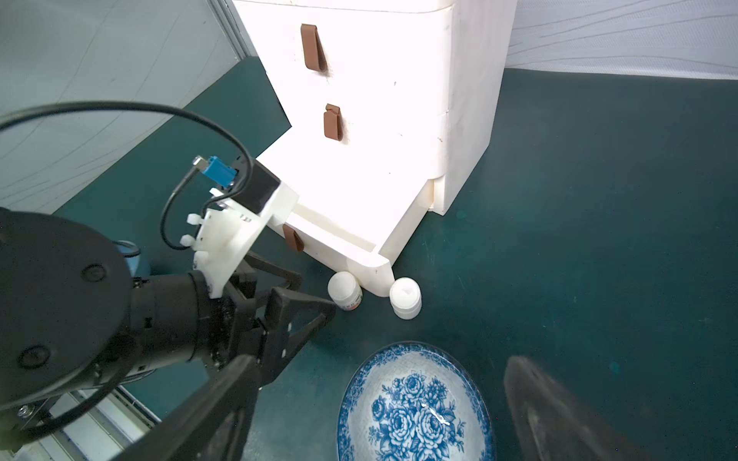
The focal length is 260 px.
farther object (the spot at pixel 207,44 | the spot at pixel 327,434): The spot at pixel 207,44
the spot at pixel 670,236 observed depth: 0.307 metres
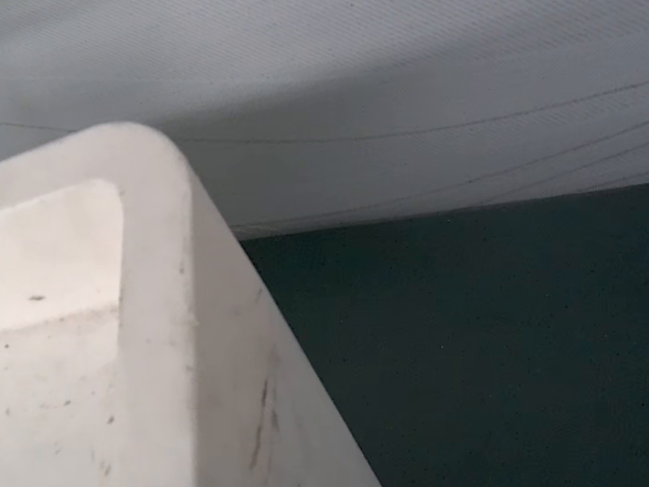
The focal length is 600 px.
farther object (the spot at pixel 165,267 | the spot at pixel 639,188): The spot at pixel 639,188
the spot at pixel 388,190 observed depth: 0.465 metres
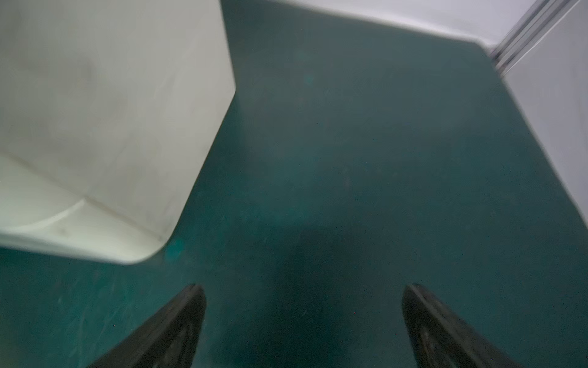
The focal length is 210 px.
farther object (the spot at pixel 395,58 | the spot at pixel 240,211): The spot at pixel 395,58
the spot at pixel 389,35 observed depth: 0.350 metres
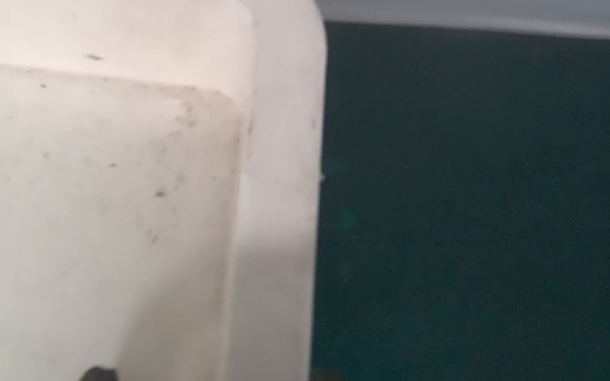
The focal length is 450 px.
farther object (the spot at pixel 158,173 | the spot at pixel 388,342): The spot at pixel 388,342
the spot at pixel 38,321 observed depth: 0.097 metres
